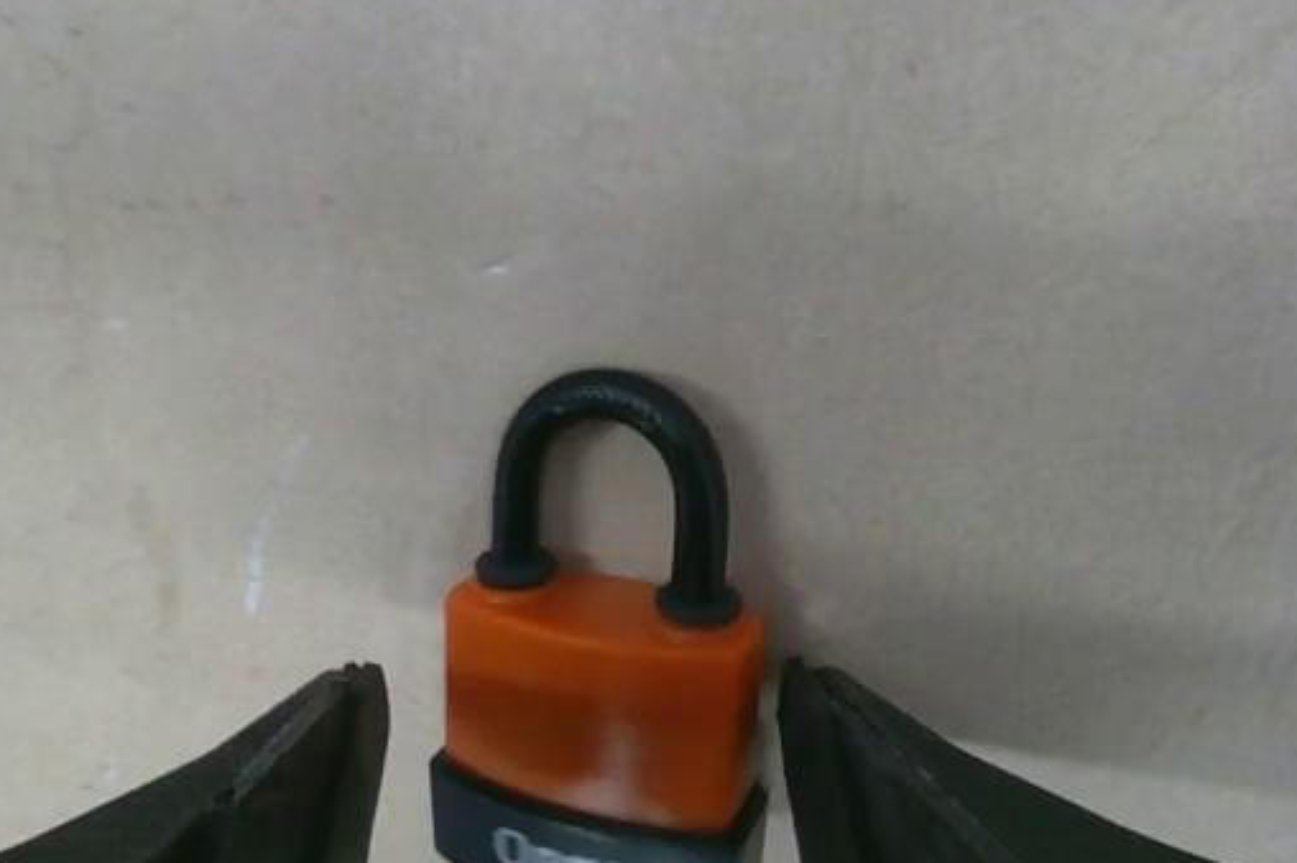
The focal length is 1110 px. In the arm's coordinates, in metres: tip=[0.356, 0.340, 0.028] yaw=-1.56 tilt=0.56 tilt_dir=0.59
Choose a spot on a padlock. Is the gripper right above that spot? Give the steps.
Padlock: pixel (598, 797)
Going straight down, the gripper lands at: (586, 671)
Error right in the picture ≈ 0.005 m
Error up in the picture ≈ -0.014 m
Picture right, in the arm's axes = (cos(yaw), sin(yaw)) = (cos(-1.56), sin(-1.56)) = (0.011, -1.000)
Picture up, in the arm's axes = (-sin(yaw), cos(yaw)) = (1.000, 0.011)
Move = error right * picture right + error up * picture up = 0.005 * (0.011, -1.000) + (-0.014) * (1.000, 0.011) = (-0.014, -0.005) m
New position = tip + move = (0.356, 0.340) + (-0.014, -0.005) = (0.342, 0.335) m
Distance to move = sqrt((-0.014)^2 + (-0.005)^2) = 0.015 m
Lined up (within 0.02 m)? 0.015 < 0.02, so yes
